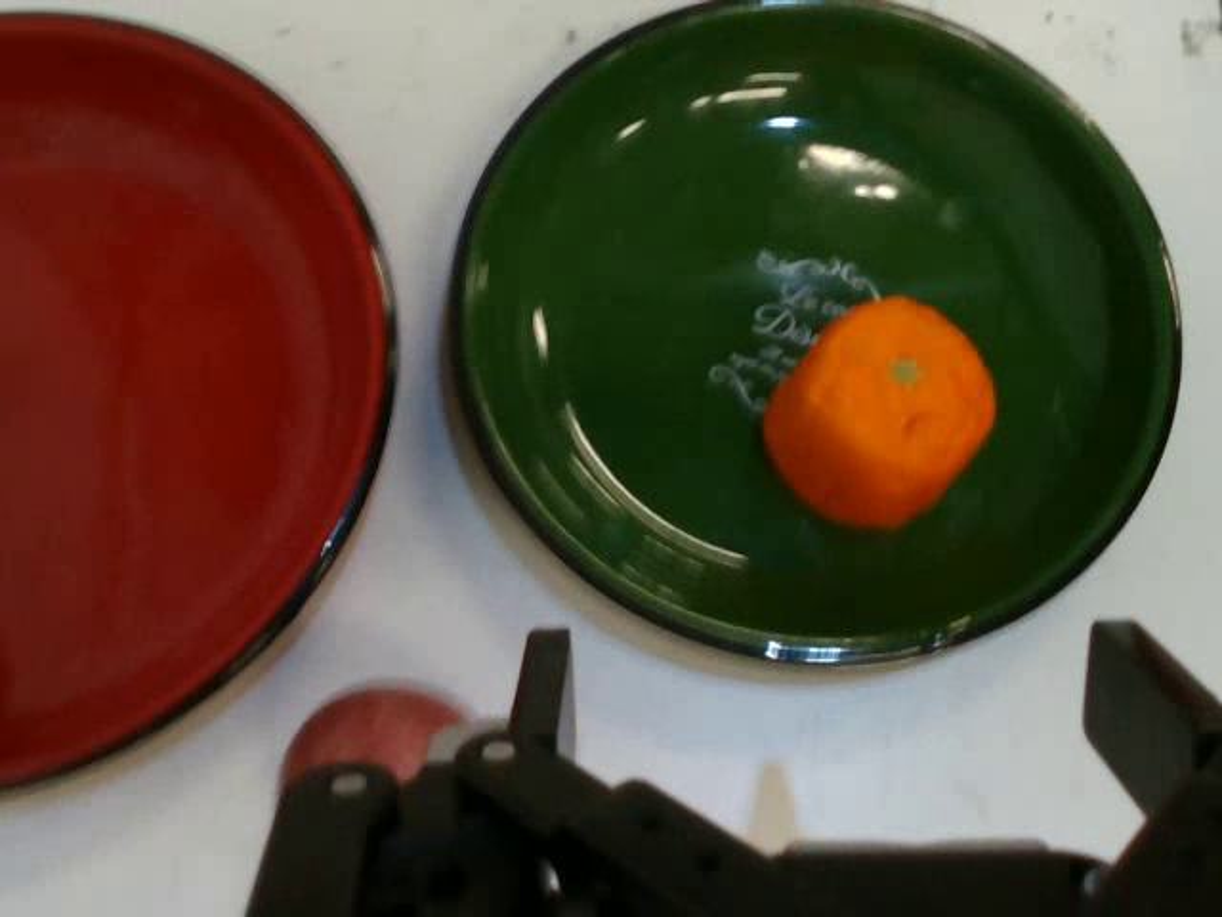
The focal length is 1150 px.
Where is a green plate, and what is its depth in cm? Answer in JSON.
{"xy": [749, 170], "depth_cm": 40.5}
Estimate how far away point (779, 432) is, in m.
0.356
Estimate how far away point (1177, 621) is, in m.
0.362
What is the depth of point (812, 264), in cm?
39.5
